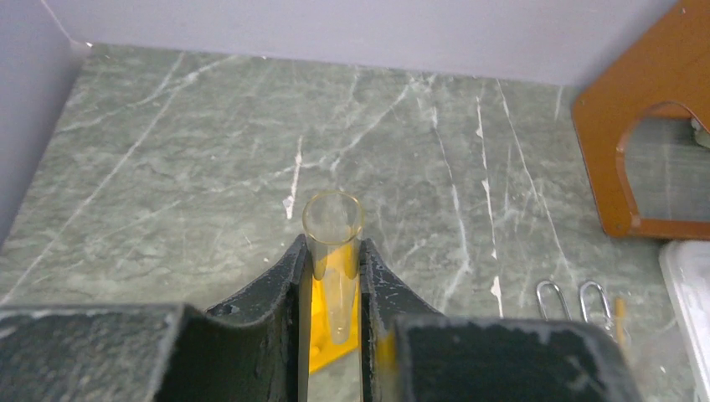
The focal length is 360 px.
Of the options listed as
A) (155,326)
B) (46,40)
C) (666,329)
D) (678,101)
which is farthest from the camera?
(46,40)

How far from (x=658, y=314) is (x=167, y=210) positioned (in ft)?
1.75

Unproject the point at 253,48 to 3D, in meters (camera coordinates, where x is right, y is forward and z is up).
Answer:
(-0.130, 0.465, 0.200)

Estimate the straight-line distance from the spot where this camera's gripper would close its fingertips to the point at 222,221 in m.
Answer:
0.27

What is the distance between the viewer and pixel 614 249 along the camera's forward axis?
15.94 inches

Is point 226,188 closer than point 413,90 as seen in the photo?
Yes

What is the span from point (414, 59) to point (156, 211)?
14.17 inches

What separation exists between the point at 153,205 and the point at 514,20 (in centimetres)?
45.1

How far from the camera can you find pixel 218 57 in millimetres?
468

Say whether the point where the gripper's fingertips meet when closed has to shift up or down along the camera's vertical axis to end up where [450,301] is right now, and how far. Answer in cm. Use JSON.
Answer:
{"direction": "down", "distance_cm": 8.2}

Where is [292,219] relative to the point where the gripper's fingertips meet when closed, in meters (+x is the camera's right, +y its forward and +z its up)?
(-0.060, 0.240, 0.000)

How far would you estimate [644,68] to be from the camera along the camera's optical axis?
0.37 metres

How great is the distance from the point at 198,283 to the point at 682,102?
0.49 m

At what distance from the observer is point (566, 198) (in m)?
0.43

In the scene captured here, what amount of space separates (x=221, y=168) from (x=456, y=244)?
27.4 cm

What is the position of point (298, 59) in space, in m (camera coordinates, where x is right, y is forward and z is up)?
(-0.073, 0.476, 0.190)

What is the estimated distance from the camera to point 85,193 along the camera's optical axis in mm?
383

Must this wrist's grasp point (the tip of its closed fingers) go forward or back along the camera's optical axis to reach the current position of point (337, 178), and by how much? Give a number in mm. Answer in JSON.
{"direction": "forward", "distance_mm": 263}

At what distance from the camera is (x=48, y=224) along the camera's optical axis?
36.7 cm

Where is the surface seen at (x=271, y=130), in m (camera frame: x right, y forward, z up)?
(-0.098, 0.430, 0.087)

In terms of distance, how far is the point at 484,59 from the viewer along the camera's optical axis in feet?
1.53

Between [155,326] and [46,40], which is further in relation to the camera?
[46,40]

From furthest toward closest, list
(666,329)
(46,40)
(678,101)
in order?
(46,40) → (666,329) → (678,101)

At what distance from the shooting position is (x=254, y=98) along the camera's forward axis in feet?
1.46

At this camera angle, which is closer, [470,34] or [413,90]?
[470,34]

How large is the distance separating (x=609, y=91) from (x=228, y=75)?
45.9 cm

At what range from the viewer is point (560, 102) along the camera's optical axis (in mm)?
482
